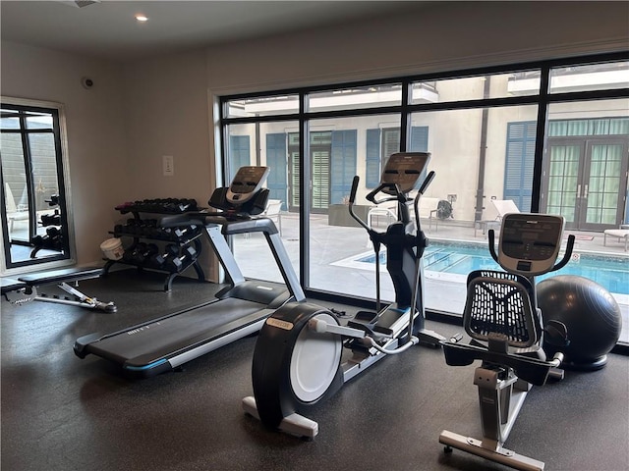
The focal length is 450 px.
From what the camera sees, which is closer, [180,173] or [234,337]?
[234,337]

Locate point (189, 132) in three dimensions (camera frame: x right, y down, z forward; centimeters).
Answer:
(-156, -128, 565)

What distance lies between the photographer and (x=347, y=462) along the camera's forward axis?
2.25m

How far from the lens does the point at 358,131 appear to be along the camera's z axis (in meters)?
4.63

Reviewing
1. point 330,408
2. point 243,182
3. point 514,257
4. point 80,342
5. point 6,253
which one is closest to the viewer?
point 514,257

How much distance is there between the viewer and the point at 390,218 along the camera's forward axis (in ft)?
15.3

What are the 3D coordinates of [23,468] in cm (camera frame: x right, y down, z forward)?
(-140, 112, 219)

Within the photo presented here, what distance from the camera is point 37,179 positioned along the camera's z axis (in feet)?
18.9

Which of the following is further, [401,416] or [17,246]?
[17,246]

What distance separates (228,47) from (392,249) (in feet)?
10.4

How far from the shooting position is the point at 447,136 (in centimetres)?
423

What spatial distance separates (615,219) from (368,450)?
2.71 metres

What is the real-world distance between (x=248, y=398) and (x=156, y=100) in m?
4.53

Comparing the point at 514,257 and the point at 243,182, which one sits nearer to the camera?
the point at 514,257

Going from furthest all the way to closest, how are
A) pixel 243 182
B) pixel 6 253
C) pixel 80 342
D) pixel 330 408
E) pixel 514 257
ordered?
1. pixel 6 253
2. pixel 243 182
3. pixel 80 342
4. pixel 330 408
5. pixel 514 257

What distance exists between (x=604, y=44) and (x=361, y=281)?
3.05 m

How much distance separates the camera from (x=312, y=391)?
264cm

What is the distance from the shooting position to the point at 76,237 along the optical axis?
6.00m

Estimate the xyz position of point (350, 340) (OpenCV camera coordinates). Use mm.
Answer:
(247, 719, 3127)

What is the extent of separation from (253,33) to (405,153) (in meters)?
2.35

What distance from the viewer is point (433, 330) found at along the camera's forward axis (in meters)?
4.02

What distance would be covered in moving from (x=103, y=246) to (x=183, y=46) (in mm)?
2668

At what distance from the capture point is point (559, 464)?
2.23 metres
